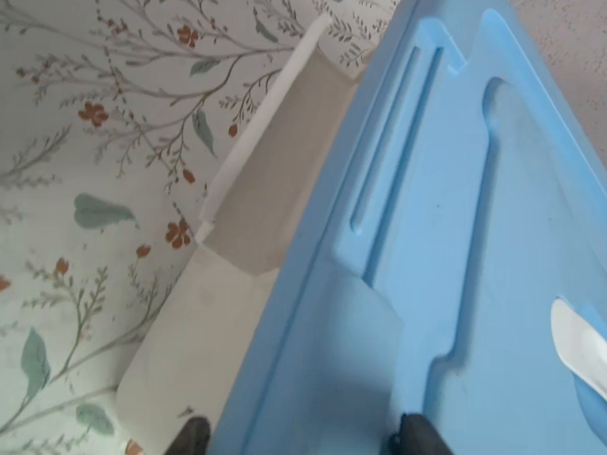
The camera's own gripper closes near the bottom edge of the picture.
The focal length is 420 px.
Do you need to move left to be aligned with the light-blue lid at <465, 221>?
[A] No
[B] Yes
[A] No
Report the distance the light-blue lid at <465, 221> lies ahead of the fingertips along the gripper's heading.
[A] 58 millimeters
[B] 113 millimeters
[A] 58 millimeters
